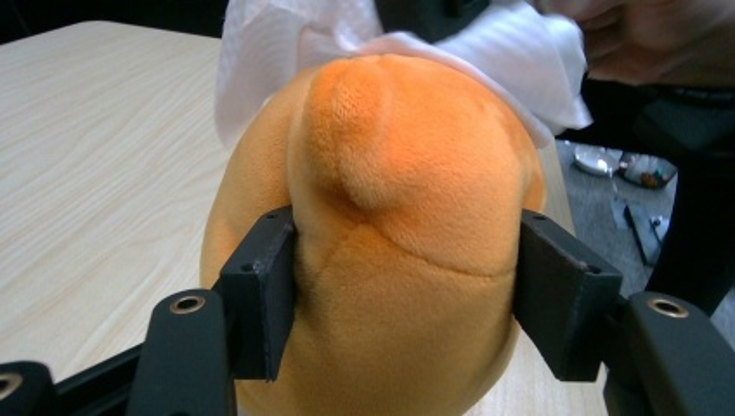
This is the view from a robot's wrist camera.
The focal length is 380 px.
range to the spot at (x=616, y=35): 7.0 inches
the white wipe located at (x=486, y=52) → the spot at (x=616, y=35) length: 4.5 inches
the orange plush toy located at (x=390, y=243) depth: 2.9 inches
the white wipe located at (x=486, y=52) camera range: 4.3 inches
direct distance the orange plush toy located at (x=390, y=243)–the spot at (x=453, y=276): 0.5 inches
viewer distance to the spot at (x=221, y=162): 10.9 inches
